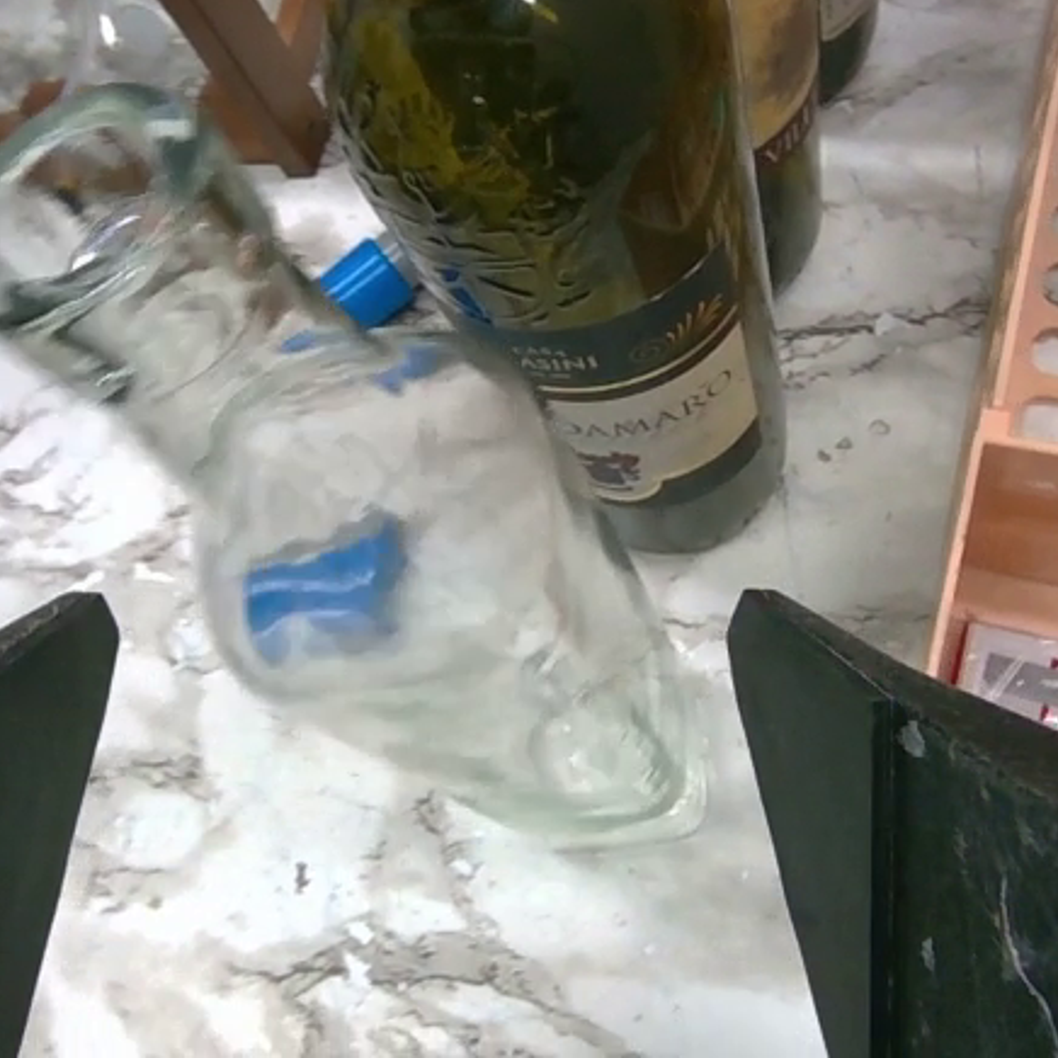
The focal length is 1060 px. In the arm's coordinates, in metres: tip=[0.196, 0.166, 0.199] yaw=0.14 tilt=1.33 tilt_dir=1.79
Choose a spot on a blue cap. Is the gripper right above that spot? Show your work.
Blue cap: at (367, 282)
Going straight down, the gripper lands at: (658, 803)
Error right in the picture ≈ -0.084 m
Error up in the picture ≈ 0.184 m
Picture right, in the arm's axes = (cos(yaw), sin(yaw)) = (cos(0.14), sin(0.14)) = (0.990, 0.140)
Picture up, in the arm's axes = (-sin(yaw), cos(yaw)) = (-0.140, 0.990)
Move = error right × picture right + error up × picture up = -0.084 × (0.990, 0.140) + 0.184 × (-0.140, 0.990) = (-0.109, 0.170) m
Goal = tip + move = (0.196, 0.166) + (-0.109, 0.170) = (0.087, 0.336) m
Length of the move = √((-0.109)² + 0.170²) = 0.202 m
Lined up (within 0.02 m)? 0.202 ≥ 0.02, so no
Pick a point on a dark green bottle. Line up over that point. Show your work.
Dark green bottle: at (530, 37)
Going straight down, the gripper lands at: (658, 803)
Error right in the picture ≈ 0.025 m, ignoring height (the point only appears left of the landing spot because of the viewpoint)
Error up in the picture ≈ 0.083 m
Picture right, in the arm's axes = (cos(yaw), sin(yaw)) = (cos(0.14), sin(0.14)) = (0.990, 0.140)
Picture up, in the arm's axes = (-sin(yaw), cos(yaw)) = (-0.140, 0.990)
Move = error right × picture right + error up × picture up = 0.025 × (0.990, 0.140) + 0.083 × (-0.140, 0.990) = (0.013, 0.086) m
Goal = tip + move = (0.196, 0.166) + (0.013, 0.086) = (0.209, 0.252) m
Length of the move = √(0.013² + 0.086²) = 0.087 m
Already lined up (within 0.02 m)? 0.087 ≥ 0.02, so no
